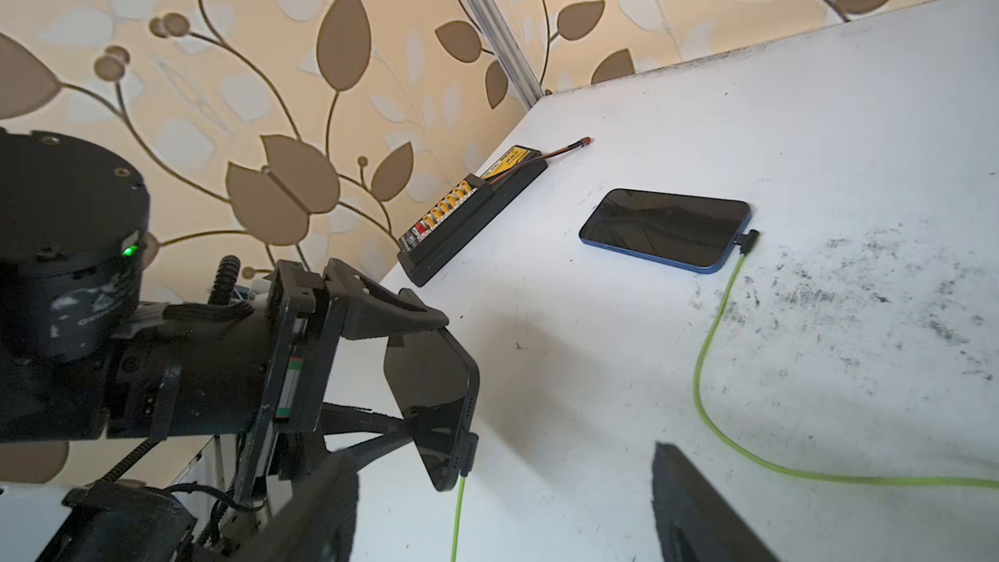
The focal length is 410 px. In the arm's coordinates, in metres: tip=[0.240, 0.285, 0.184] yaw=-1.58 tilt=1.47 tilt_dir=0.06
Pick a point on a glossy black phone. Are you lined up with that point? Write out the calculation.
Glossy black phone: at (439, 393)
Going straight down, the gripper lands: below the image
Offset right in the image: about -0.093 m
Offset up in the image: about 0.106 m
Image right, in the arm's axes = (cos(yaw), sin(yaw)) = (cos(-1.58), sin(-1.58)) = (-0.009, -1.000)
Image up, in the arm's axes = (-sin(yaw), cos(yaw)) = (1.000, -0.009)
Move = offset right * image right + offset up * image up = -0.093 * (-0.009, -1.000) + 0.106 * (1.000, -0.009) = (0.107, 0.092) m
New position = tip + move = (0.240, 0.285) + (0.107, 0.092) = (0.347, 0.377) m
Distance to move = sqrt(0.107^2 + 0.092^2) = 0.141 m
Lined up (within 0.02 m)? 0.141 >= 0.02, so no
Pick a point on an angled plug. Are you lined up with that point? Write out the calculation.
Angled plug: at (749, 240)
Going straight down, the gripper lands: below the image
Offset right in the image: about 0.116 m
Offset up in the image: about 0.214 m
Image right, in the arm's axes = (cos(yaw), sin(yaw)) = (cos(-1.58), sin(-1.58)) = (-0.009, -1.000)
Image up, in the arm's axes = (-sin(yaw), cos(yaw)) = (1.000, -0.009)
Move = offset right * image right + offset up * image up = 0.116 * (-0.009, -1.000) + 0.214 * (1.000, -0.009) = (0.213, -0.118) m
New position = tip + move = (0.240, 0.285) + (0.213, -0.118) = (0.453, 0.167) m
Distance to move = sqrt(0.213^2 + (-0.118)^2) = 0.244 m
Lined up (within 0.02 m)? 0.244 >= 0.02, so no
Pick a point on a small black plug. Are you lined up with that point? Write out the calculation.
Small black plug: at (468, 454)
Going straight down, the gripper lands: below the image
Offset right in the image: about -0.082 m
Offset up in the image: about 0.076 m
Image right, in the arm's axes = (cos(yaw), sin(yaw)) = (cos(-1.58), sin(-1.58)) = (-0.009, -1.000)
Image up, in the arm's axes = (-sin(yaw), cos(yaw)) = (1.000, -0.009)
Move = offset right * image right + offset up * image up = -0.082 * (-0.009, -1.000) + 0.076 * (1.000, -0.009) = (0.077, 0.081) m
New position = tip + move = (0.240, 0.285) + (0.077, 0.081) = (0.317, 0.366) m
Distance to move = sqrt(0.077^2 + 0.081^2) = 0.112 m
Lined up (within 0.02 m)? 0.112 >= 0.02, so no
